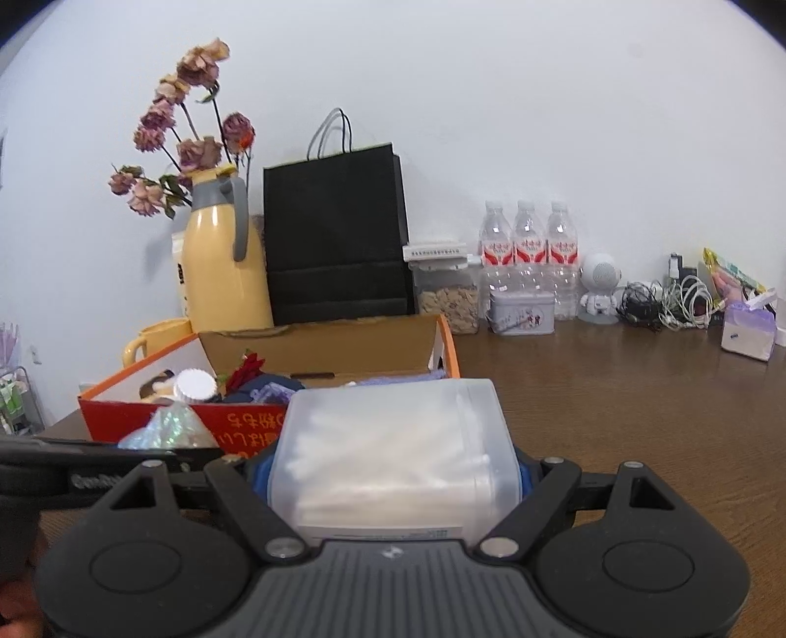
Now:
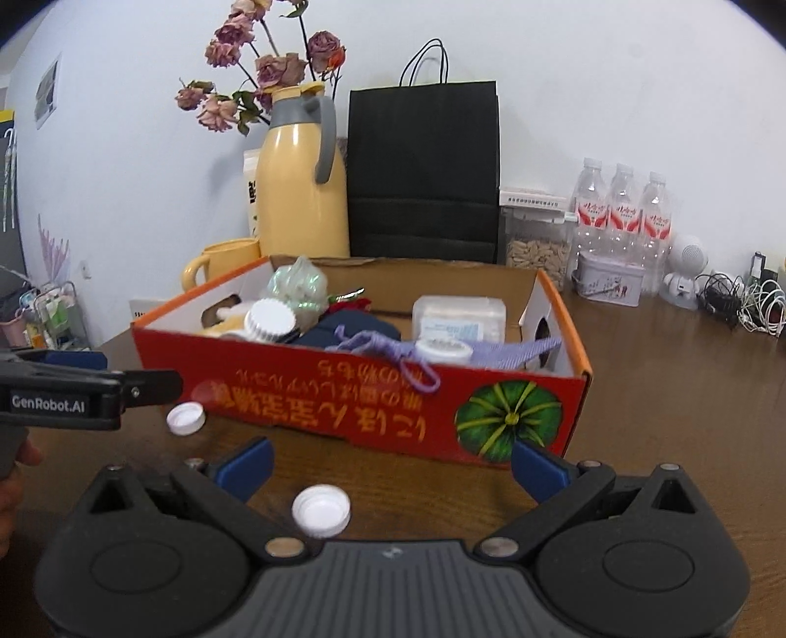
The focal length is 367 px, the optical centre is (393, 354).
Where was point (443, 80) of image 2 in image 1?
[346, 148]
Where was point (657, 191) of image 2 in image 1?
[560, 219]
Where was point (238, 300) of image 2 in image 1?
[171, 374]
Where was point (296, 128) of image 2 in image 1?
[215, 209]
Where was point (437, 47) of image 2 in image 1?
[340, 116]
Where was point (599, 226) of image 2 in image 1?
[506, 264]
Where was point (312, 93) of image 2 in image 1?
[226, 176]
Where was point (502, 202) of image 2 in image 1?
[407, 258]
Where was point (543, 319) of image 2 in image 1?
[440, 359]
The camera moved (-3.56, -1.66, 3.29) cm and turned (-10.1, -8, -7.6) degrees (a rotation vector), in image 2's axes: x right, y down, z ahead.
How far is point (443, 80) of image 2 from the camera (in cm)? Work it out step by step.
Same point in image 1: (346, 148)
Lens distortion: too large to triangulate
Depth ≈ 52.8 cm
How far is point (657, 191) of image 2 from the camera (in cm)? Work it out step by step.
Same point in image 1: (560, 219)
Lens distortion: too large to triangulate
Depth ≈ 46.5 cm
